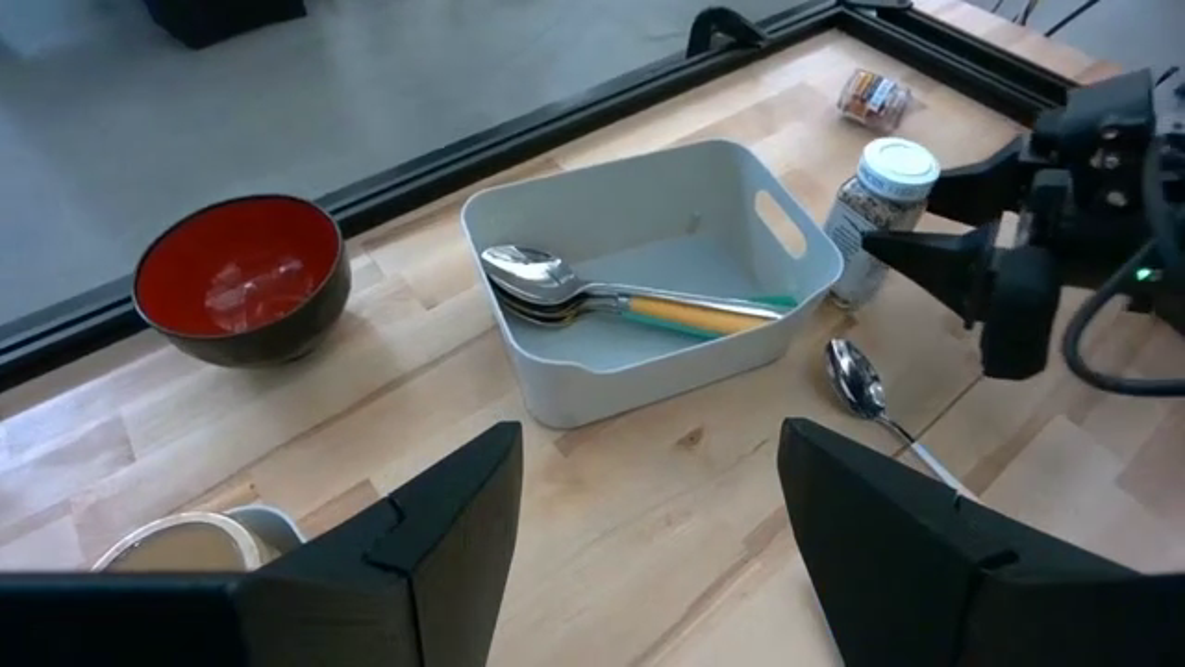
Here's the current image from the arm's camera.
<question>width check, the red bowl vs 50 mm: is it wider</question>
<answer>Yes.</answer>
<question>How far is the red bowl from me, looking through this camera? Tell me briefly.</question>
<answer>Looking through the camera, the red bowl is about 372 mm away.</answer>
